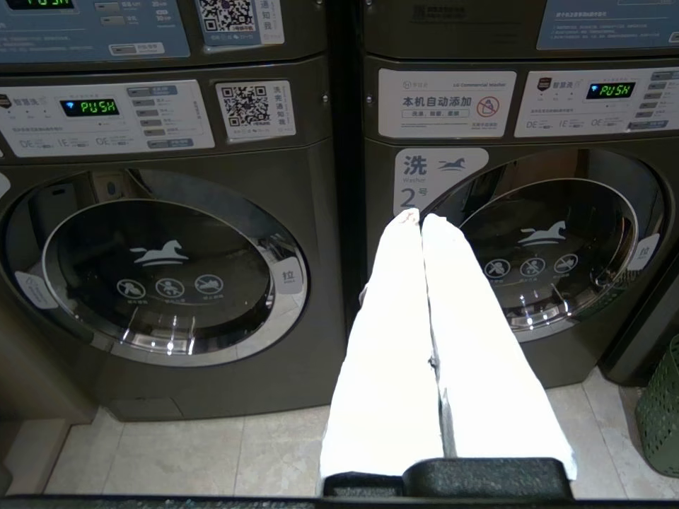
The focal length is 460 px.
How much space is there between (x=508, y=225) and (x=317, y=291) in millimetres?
403

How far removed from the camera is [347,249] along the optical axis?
953 mm

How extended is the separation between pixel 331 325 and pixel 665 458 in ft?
2.956

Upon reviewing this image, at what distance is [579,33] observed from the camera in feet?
1.923

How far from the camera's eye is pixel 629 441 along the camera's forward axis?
1199mm

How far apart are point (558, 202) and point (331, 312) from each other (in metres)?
0.519

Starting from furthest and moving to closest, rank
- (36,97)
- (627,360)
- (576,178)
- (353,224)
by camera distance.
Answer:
(627,360) → (353,224) → (576,178) → (36,97)

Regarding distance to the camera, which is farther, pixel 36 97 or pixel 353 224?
pixel 353 224

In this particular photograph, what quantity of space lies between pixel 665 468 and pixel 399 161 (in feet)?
3.530

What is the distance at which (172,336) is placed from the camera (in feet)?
3.456

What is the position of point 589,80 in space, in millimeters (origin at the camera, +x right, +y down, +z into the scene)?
(355, -247, 635)

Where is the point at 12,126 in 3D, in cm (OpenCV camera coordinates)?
(-44.6, -17.5, 67.6)

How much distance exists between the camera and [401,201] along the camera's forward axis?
2.582ft

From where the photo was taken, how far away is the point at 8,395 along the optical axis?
127.0 cm

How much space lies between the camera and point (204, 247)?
34.43 inches

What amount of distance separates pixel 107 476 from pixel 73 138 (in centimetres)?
96.3

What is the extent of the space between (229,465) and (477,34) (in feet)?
3.802

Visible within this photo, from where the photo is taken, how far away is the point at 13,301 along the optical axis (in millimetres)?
985

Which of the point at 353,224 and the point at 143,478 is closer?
the point at 353,224

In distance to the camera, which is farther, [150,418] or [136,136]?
[150,418]

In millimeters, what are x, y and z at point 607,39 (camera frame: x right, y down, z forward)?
(355, -287, 591)

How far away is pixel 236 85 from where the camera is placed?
646 mm

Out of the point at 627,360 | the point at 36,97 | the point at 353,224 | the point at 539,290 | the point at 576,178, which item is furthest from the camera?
the point at 627,360
